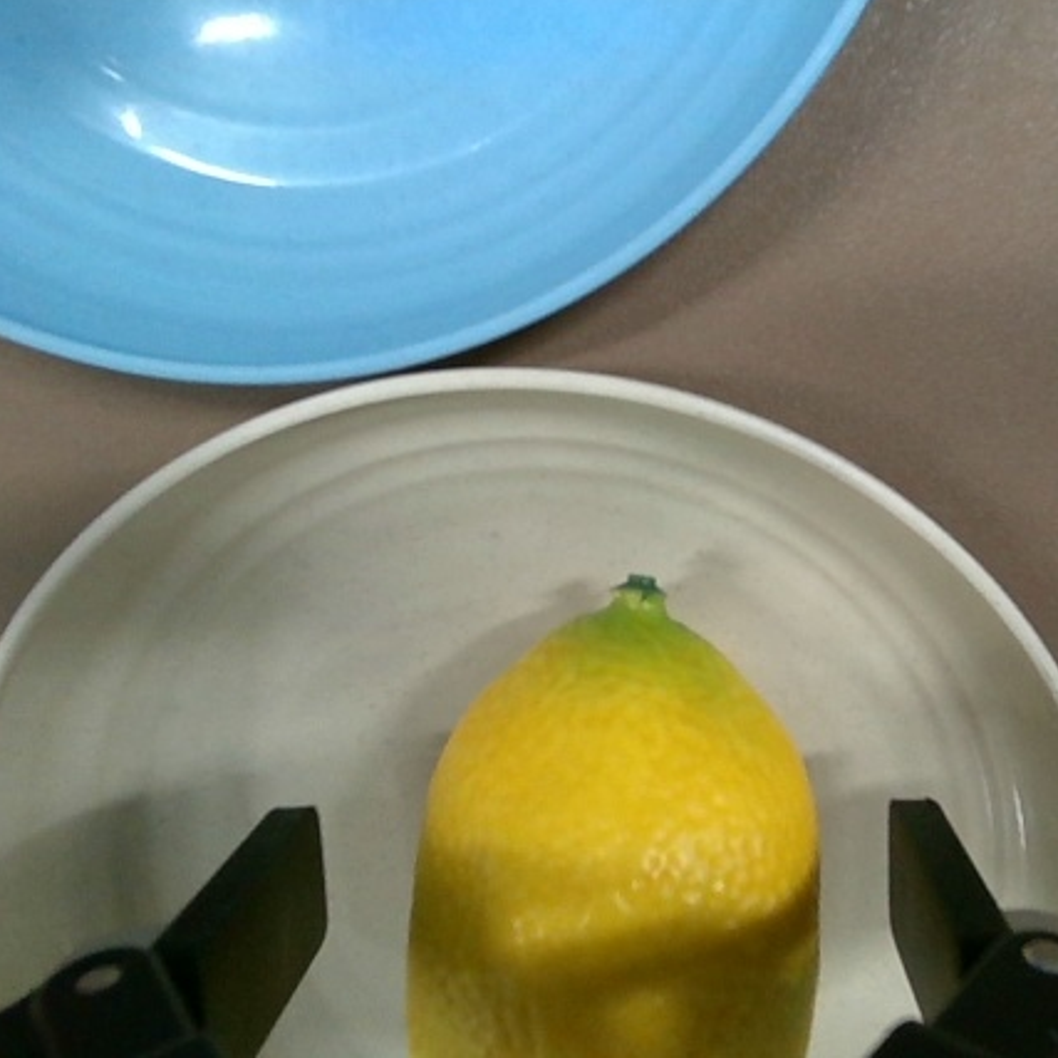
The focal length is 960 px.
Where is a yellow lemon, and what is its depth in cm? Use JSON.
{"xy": [618, 848], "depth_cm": 11.9}
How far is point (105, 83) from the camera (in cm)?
14.2
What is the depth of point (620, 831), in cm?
12.0
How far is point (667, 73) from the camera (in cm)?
13.6
